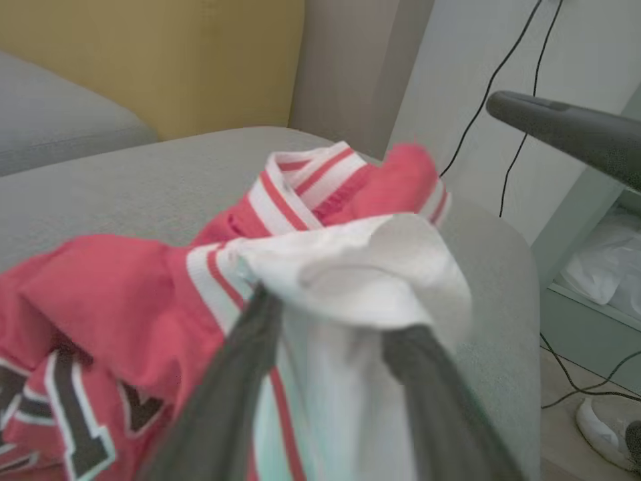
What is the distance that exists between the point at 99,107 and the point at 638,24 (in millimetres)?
956

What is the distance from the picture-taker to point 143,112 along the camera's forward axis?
59.6cm

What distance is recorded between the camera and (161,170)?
326 millimetres

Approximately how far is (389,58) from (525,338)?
597 mm

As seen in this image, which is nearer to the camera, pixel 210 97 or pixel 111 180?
pixel 111 180

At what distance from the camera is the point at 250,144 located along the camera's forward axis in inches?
17.42

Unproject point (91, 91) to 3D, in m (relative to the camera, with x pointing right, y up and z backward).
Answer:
(-0.418, 0.272, -0.599)

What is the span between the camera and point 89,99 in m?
0.549

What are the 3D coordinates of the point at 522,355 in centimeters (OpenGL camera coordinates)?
(16.4, -9.3, -25.3)

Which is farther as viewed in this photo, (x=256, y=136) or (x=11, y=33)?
(x=11, y=33)

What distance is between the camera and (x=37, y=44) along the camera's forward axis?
653 mm

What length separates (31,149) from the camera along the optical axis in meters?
0.427

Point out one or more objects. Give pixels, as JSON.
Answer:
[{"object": "garment", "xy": [101, 294]}]

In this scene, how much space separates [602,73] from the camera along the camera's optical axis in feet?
1.993

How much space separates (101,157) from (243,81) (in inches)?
15.65

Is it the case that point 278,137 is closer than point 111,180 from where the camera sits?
No

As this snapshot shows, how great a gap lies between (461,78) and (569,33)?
206mm

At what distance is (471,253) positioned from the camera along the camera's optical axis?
0.361 m
